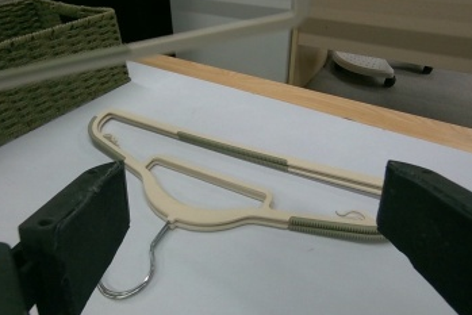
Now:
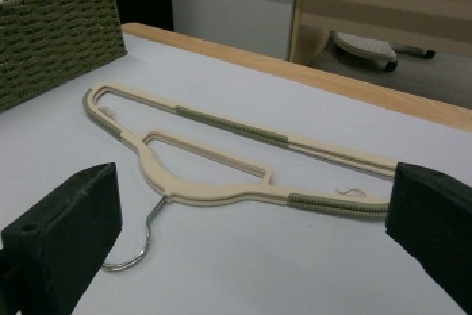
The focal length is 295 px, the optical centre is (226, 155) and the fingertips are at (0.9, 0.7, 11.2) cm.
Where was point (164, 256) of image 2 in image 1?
[168, 282]
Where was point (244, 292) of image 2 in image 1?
out of view
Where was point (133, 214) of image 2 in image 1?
[137, 241]
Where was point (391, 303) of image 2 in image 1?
out of view
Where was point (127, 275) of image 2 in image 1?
[132, 302]
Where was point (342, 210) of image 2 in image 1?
[342, 232]
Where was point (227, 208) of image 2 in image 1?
[230, 233]
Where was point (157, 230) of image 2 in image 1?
[161, 256]
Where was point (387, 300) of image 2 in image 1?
out of view
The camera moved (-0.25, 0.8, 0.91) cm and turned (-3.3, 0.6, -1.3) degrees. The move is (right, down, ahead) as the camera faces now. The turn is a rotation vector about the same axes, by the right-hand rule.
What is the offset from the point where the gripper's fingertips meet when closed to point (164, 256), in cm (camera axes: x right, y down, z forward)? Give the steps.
Match in image 1: (168, 282)
Lens distortion: small
Without the rotation = (168, 282) rotated by (3.3, -0.6, 1.3) degrees = (164, 261)
Shift in y = 261 - 256 = 5 px, too small to triangulate
Depth ≈ 23.4 cm
Right of the camera = (x - centre x) × depth / focal length = (164 - 226) × 23.4 / 295 = -4.9 cm
Down from the camera = (y - centre y) × depth / focal length = (256 - 155) × 23.4 / 295 = 8.0 cm
Offset = (right, down, depth) - fingertips = (-4.9, 8.0, 23.4) - (0.9, 0.7, 11.2) = (-5.8, 7.3, 12.2) cm
Is that point where the fingertips would close? no
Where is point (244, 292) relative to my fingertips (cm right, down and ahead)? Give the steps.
Match in image 1: out of view, so can't triangulate
Depth ≈ 21.1 cm
Right of the camera = (x - centre x) × depth / focal length = (244 - 226) × 21.1 / 295 = 1.3 cm
Down from the camera = (y - centre y) × depth / focal length = (292 - 155) × 21.1 / 295 = 9.8 cm
Offset = (right, down, depth) - fingertips = (1.3, 9.8, 21.1) - (0.9, 0.7, 11.2) = (0.4, 9.1, 9.9) cm
Is that point where the fingertips would close? no
